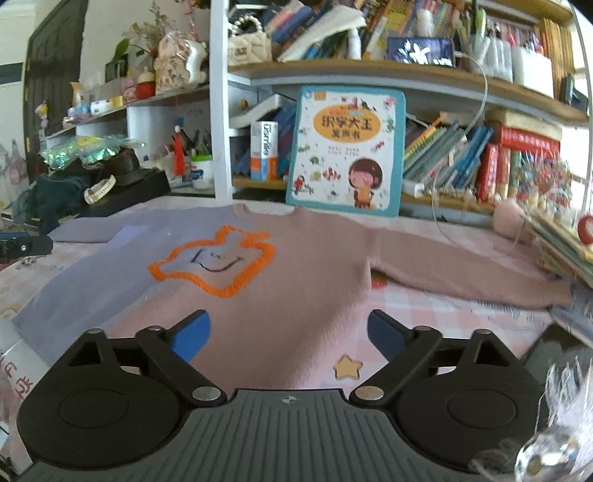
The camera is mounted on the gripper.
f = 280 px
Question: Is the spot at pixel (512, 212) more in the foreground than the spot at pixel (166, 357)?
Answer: no

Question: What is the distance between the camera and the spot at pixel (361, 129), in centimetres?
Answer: 53.8cm

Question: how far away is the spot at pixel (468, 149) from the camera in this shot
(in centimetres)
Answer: 51.6cm

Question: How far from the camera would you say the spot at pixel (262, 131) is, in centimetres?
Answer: 60.1cm

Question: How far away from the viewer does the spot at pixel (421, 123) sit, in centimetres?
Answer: 52.0cm

